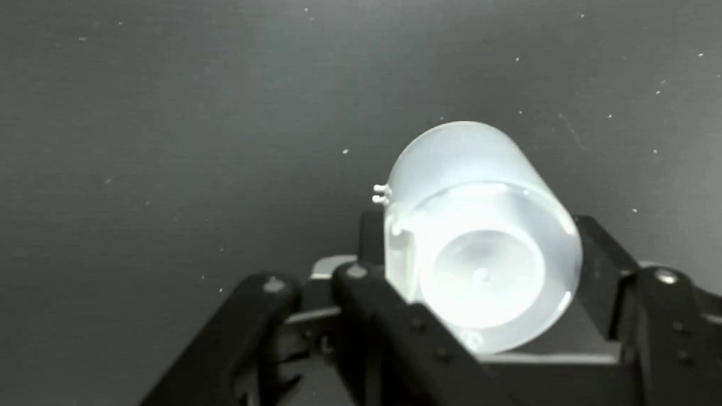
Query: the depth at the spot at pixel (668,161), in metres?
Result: It's roughly 0.269 m from the lens.
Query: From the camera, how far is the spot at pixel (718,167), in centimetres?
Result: About 26.8 cm from the camera.
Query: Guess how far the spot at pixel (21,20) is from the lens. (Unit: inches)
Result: 10.6 in.
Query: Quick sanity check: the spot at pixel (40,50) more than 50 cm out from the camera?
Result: No
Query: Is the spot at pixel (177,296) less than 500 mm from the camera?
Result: Yes
